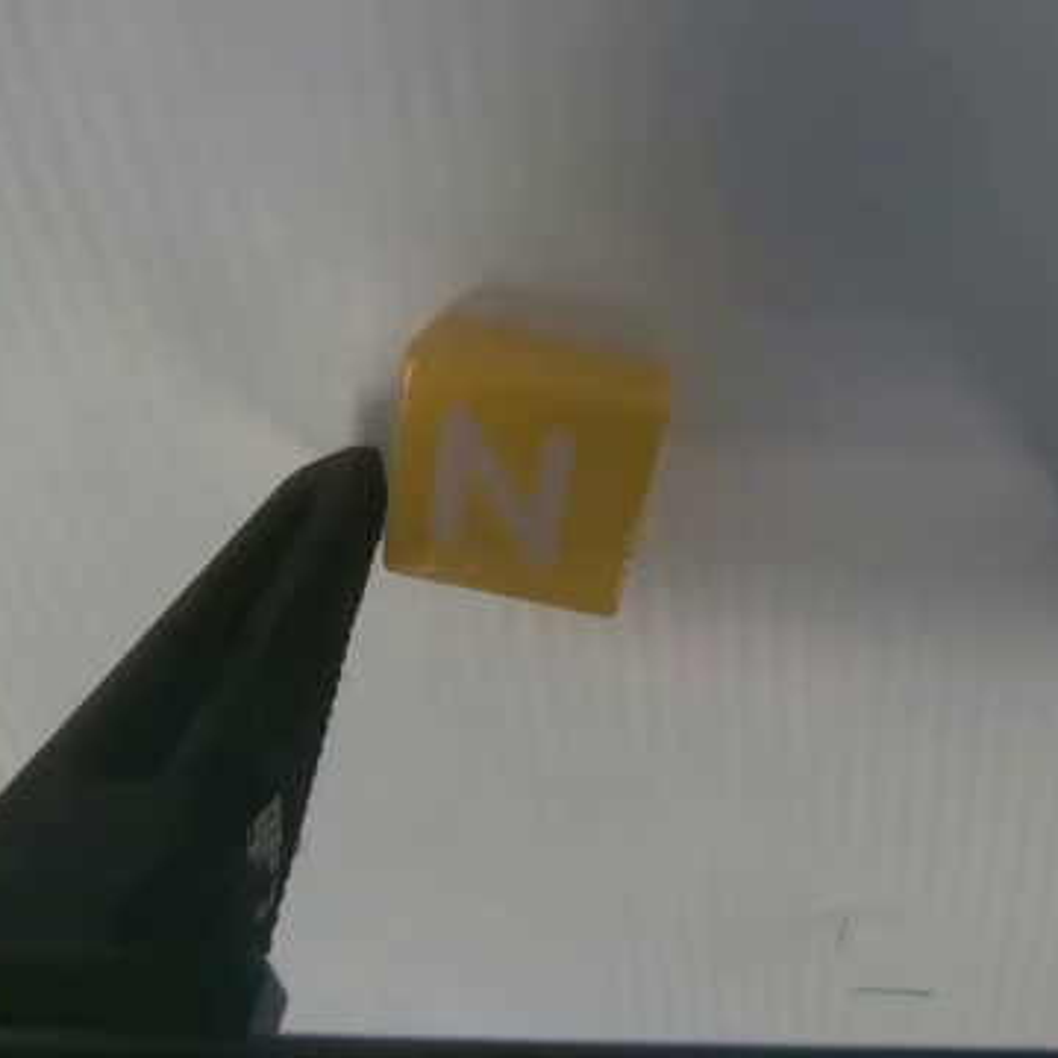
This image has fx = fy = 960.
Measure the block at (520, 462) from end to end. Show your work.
Actual size ≈ 3.1 cm
Endpoints: (492, 592), (548, 337)
Apparent size = sqrt((548 - 492)^2 + (592 - 337)^2) = 261 px
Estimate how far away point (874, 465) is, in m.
0.12
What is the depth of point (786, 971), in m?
0.17
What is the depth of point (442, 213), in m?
0.11
